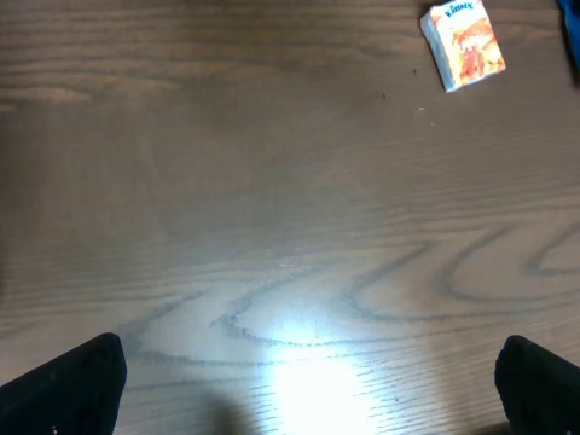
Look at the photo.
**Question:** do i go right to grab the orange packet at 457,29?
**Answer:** yep

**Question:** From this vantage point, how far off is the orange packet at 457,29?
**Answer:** 13.4 in

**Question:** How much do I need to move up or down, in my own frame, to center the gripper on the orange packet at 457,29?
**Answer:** up: 2.8 in

